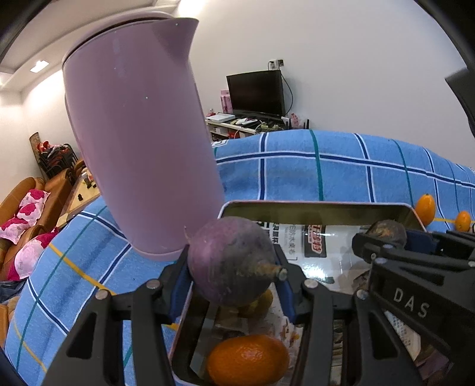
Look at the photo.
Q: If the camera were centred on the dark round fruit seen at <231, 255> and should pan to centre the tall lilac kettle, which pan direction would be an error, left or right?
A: right
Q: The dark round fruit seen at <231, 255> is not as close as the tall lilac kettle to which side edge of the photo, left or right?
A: left
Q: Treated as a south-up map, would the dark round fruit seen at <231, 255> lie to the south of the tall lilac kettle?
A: no
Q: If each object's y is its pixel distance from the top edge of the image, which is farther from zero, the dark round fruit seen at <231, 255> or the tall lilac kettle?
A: the dark round fruit
